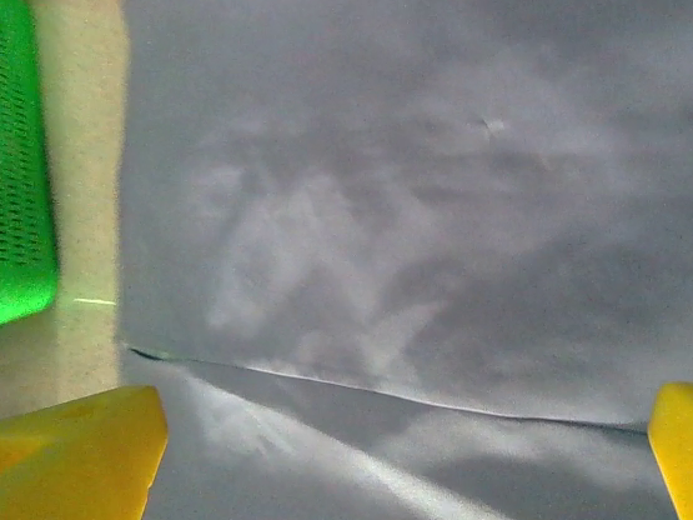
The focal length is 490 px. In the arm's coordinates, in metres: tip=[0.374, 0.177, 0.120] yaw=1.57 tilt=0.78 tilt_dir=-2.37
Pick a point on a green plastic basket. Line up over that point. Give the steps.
Green plastic basket: at (26, 245)
Spot straight below the gripper: (568, 338)
Gap right in the picture: about -0.432 m
Gap up in the picture: about 0.045 m
Picture right, in the arm's axes = (cos(yaw), sin(yaw)) = (cos(1.57), sin(1.57)) = (0.001, 1.000)
Picture up, in the arm's axes = (-sin(yaw), cos(yaw)) = (-1.000, 0.001)
Move = gap right * picture right + gap up * picture up = -0.432 * (0.001, 1.000) + 0.045 * (-1.000, 0.001) = (-0.045, -0.432) m
Target = tip + move = (0.374, 0.177) + (-0.045, -0.432) = (0.329, -0.255) m
Length of the move = sqrt((-0.045)^2 + (-0.432)^2) = 0.434 m
Lined up before the move (within 0.02 m)? 0.434 >= 0.02, so no
